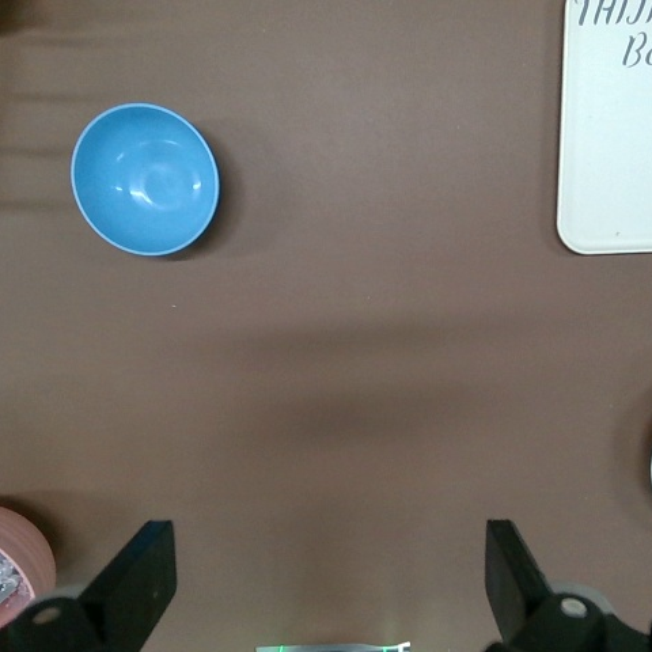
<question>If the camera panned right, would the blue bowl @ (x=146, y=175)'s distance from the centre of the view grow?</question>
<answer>yes</answer>
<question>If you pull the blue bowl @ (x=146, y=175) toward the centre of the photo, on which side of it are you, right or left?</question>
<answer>right</answer>
